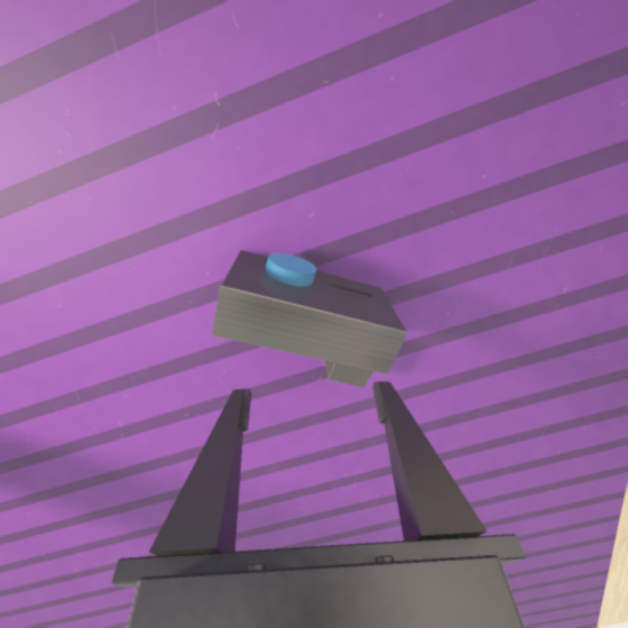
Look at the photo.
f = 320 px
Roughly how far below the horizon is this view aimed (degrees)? 62 degrees.
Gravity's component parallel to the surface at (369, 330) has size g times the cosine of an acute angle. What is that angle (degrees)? 89 degrees.
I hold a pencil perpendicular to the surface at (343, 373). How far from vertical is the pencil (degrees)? 0 degrees.
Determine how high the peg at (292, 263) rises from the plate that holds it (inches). 0.3 in.
